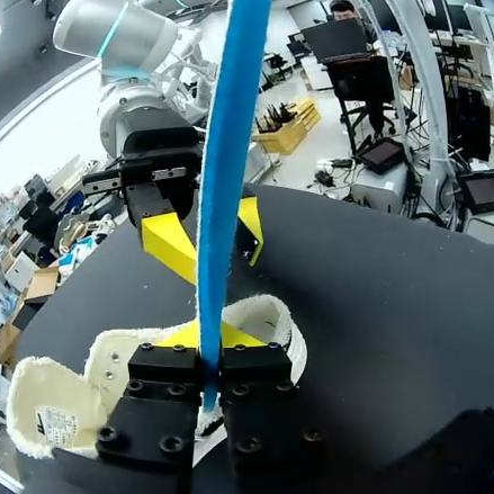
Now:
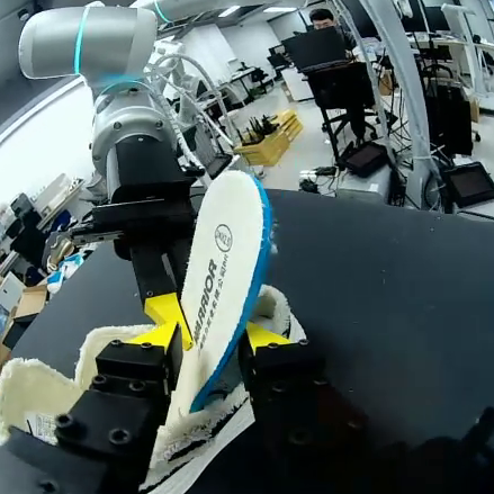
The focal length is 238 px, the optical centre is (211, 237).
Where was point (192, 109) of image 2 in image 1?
[209, 94]
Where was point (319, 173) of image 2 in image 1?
[335, 165]
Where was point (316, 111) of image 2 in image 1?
[335, 102]
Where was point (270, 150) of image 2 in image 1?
[287, 138]
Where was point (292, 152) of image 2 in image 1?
[308, 142]
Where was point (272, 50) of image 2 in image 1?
[292, 37]
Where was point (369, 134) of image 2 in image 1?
[388, 129]
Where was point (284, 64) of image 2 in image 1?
[303, 52]
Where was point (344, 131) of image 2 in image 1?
[363, 123]
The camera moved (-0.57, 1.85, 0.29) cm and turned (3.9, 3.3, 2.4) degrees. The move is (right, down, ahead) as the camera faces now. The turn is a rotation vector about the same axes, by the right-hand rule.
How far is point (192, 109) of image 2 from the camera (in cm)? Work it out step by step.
Match in image 1: (209, 94)
Lens distortion: too large to triangulate
Estimated depth ≈ 170.2 cm
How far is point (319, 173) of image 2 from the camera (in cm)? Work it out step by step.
Match in image 1: (335, 165)
Lens distortion: too large to triangulate
Estimated depth ≈ 164.6 cm
